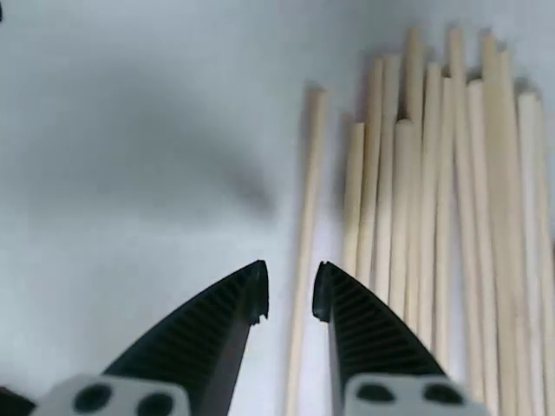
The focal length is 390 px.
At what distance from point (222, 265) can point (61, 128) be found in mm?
72

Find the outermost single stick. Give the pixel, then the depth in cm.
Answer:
[306,217], 14.5 cm

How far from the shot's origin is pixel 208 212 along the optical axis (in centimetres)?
14.2

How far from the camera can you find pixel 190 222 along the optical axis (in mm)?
142

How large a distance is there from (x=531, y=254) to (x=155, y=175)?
145 mm

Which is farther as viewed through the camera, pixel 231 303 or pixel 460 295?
pixel 460 295

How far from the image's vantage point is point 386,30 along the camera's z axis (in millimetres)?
130

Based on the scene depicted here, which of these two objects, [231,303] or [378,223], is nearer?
[231,303]

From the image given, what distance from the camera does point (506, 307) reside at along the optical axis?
15.8cm

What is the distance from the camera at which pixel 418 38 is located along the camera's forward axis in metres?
0.131

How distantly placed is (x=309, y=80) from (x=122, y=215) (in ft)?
0.266

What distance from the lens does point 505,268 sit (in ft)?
0.504

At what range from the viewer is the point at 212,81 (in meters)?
0.130

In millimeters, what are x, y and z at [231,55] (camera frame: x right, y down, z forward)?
(-18, -50, 129)

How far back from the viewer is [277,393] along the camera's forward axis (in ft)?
0.540

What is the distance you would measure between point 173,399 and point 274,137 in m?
0.090

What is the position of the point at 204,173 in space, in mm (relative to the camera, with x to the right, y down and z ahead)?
(-29, -12, 138)
